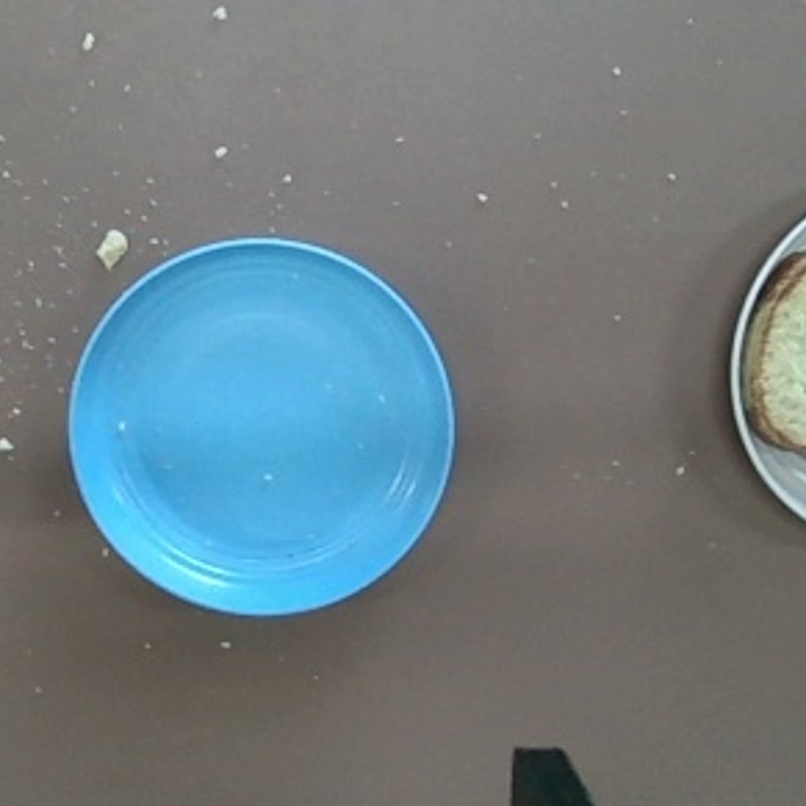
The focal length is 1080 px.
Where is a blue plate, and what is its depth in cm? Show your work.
Pixel: (261, 436)
Edge pixels: (70, 426), (452, 426)
Size in pixels = 452 - 70 = 382 px
True size ~ 19.7 cm
Depth = focal length * true size / size in pixels = 1080 * 19.7 / 382 = 55.7 cm
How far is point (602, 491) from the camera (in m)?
0.574
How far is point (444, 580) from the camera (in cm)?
58.4
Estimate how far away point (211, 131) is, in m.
0.552
